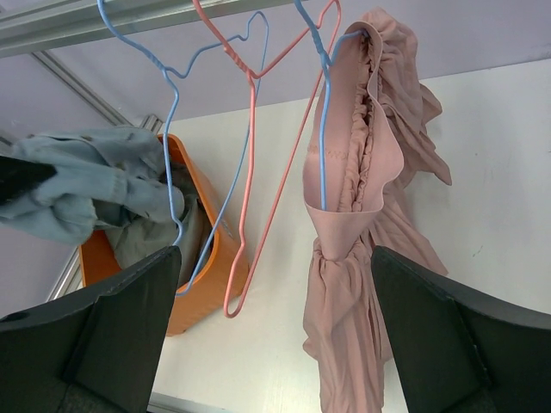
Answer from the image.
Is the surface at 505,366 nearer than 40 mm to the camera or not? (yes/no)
no
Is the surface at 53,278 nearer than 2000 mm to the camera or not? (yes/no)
yes
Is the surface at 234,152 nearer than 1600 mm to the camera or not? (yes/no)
yes
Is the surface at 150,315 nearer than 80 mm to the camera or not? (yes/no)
no
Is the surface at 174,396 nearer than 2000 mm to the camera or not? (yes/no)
yes
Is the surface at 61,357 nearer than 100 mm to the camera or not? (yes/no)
yes
